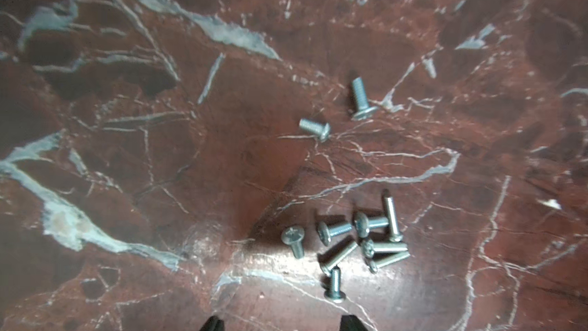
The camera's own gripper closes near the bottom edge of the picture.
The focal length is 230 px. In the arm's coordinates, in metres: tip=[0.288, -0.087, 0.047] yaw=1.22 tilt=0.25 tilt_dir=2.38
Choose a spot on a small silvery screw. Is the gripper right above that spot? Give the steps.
Small silvery screw: pixel (292, 237)
Going straight down, the gripper lands at: (276, 279)
Error right in the picture ≈ 0.008 m
Error up in the picture ≈ 0.025 m
Picture right, in the arm's axes = (cos(yaw), sin(yaw)) = (cos(1.22), sin(1.22)) = (0.344, 0.939)
Picture up, in the arm's axes = (-sin(yaw), cos(yaw)) = (-0.939, 0.344)
Move = error right * picture right + error up * picture up = 0.008 * (0.344, 0.939) + 0.025 * (-0.939, 0.344) = (-0.021, 0.016) m
New position = tip + move = (0.288, -0.087) + (-0.021, 0.016) = (0.267, -0.071) m
Distance to move = sqrt((-0.021)^2 + 0.016^2) = 0.026 m
Lined up (within 0.02 m)? 0.026 >= 0.02, so no
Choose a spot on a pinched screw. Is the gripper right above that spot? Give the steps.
Pinched screw: pixel (370, 247)
Going straight down, the gripper lands at: (276, 279)
Error right in the picture ≈ 0.047 m
Error up in the picture ≈ 0.019 m
Picture right, in the arm's axes = (cos(yaw), sin(yaw)) = (cos(1.22), sin(1.22)) = (0.344, 0.939)
Picture up, in the arm's axes = (-sin(yaw), cos(yaw)) = (-0.939, 0.344)
Move = error right * picture right + error up * picture up = 0.047 * (0.344, 0.939) + 0.019 * (-0.939, 0.344) = (-0.002, 0.051) m
New position = tip + move = (0.288, -0.087) + (-0.002, 0.051) = (0.286, -0.036) m
Distance to move = sqrt((-0.002)^2 + 0.051^2) = 0.051 m
Lined up (within 0.02 m)? 0.051 >= 0.02, so no
